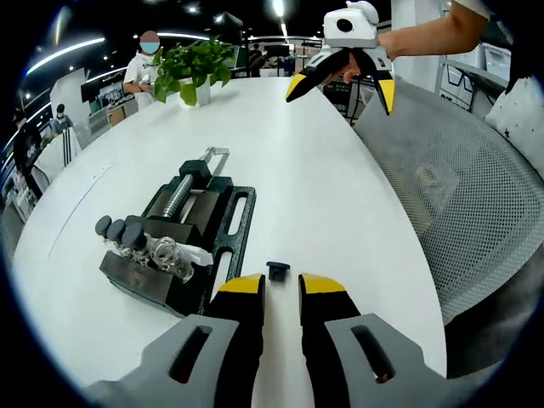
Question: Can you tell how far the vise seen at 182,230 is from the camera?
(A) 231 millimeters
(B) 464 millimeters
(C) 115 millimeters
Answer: (C)

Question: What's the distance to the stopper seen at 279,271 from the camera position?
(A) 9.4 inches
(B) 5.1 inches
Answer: (B)

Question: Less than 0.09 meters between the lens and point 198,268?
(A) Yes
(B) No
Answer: (B)

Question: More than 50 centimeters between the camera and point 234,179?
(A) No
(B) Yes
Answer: (A)

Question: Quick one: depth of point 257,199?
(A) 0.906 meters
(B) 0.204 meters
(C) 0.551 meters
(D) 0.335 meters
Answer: (B)

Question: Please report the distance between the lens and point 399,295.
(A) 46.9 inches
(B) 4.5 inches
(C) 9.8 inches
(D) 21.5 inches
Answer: (B)

